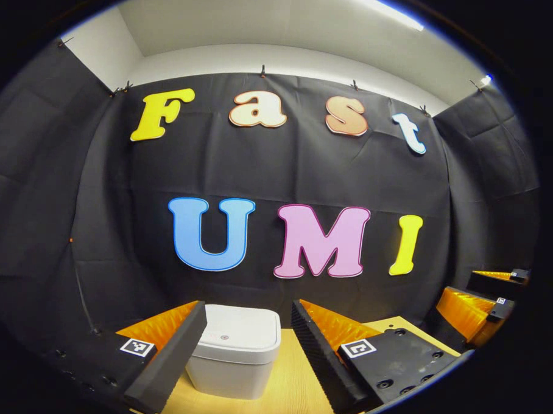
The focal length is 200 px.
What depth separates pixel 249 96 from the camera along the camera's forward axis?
69.9 cm

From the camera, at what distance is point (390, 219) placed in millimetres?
707

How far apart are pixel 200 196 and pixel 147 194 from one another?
253 millimetres

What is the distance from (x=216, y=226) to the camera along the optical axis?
2.267 feet

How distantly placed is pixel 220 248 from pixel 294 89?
83.0 centimetres

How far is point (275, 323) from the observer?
0.385 m

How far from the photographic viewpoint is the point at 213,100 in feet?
2.272

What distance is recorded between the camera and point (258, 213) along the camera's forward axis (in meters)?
0.698

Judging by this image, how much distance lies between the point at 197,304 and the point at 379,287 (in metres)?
0.847

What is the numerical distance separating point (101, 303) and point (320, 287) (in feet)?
3.338

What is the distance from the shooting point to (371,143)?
0.712 m

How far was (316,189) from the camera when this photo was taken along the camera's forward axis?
704mm

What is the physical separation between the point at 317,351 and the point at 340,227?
2.175ft

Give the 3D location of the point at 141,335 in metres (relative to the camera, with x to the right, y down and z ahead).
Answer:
(-0.068, 0.078, 0.062)

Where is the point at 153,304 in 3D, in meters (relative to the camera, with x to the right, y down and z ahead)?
(-0.581, 0.537, 0.689)

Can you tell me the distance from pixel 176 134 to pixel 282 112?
0.453 metres

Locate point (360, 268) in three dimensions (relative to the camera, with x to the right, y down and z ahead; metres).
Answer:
(0.347, 0.274, 0.702)

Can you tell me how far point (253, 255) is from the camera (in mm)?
696
